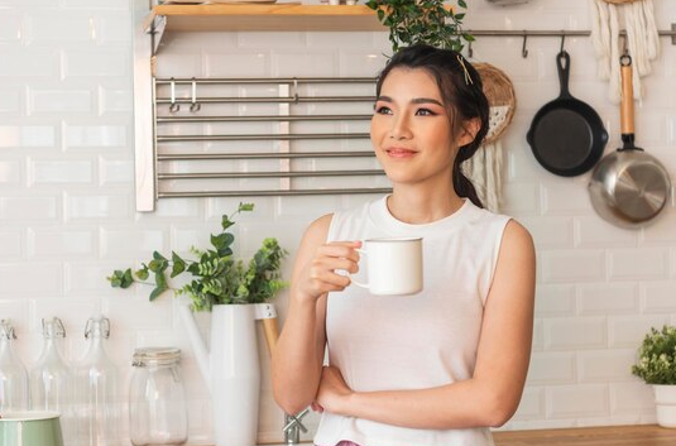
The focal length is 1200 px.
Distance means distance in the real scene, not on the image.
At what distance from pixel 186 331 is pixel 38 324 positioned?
357 millimetres

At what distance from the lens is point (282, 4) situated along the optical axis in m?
2.78

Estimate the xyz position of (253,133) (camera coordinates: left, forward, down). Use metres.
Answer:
(0.21, 3.01, -0.23)

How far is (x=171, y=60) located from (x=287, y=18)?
1.11 ft

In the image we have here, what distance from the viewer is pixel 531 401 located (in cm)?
312

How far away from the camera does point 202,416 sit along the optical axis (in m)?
2.98

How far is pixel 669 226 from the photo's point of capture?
3223 millimetres

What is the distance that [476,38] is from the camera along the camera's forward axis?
3.11 meters

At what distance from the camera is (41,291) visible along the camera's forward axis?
2914mm

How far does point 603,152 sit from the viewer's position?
3161 millimetres

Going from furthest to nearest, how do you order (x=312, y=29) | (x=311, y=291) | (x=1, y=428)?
(x=312, y=29) → (x=1, y=428) → (x=311, y=291)

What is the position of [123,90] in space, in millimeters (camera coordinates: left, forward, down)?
(529, 2950, -327)

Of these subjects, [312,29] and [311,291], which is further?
[312,29]

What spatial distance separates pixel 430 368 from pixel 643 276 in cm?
141

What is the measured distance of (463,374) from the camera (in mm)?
1980

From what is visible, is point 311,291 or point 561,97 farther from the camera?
point 561,97

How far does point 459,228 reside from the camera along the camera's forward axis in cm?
205

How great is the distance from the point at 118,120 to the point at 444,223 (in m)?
1.18

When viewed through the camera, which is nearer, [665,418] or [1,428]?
[1,428]

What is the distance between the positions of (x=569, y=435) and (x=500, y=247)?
117cm

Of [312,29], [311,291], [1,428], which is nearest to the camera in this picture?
[311,291]

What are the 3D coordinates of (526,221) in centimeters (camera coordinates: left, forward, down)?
(-49, 314, 0)

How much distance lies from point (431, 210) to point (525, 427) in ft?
4.06
